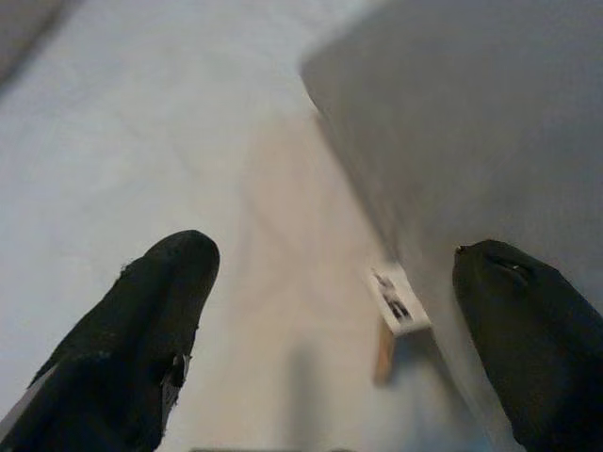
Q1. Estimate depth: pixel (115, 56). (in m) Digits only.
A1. 0.45

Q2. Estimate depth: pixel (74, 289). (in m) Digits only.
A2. 0.26

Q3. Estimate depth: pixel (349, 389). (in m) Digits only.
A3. 0.19

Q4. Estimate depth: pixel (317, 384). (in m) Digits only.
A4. 0.19

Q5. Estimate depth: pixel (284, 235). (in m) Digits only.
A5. 0.25

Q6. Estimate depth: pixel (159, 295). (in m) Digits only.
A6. 0.07

